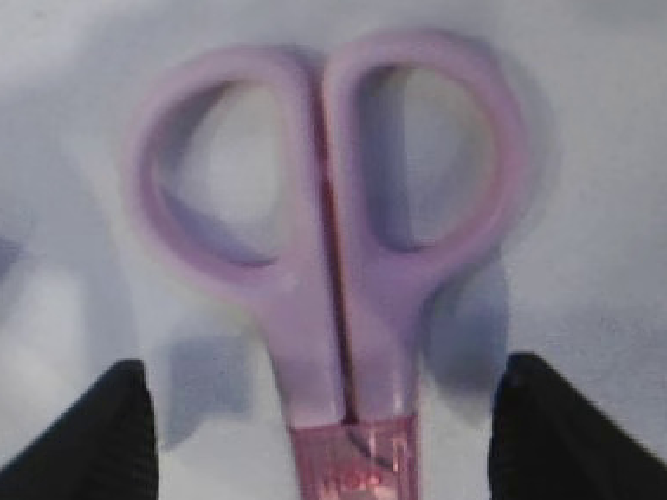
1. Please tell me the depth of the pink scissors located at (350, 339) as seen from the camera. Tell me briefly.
I'd say 12.0 centimeters.
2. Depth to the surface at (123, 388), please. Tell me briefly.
10.6 centimeters from the camera.
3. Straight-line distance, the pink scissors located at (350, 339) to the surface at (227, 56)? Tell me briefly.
Close to 4.3 centimeters.
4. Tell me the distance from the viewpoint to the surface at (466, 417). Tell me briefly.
Its depth is about 12.8 centimeters.
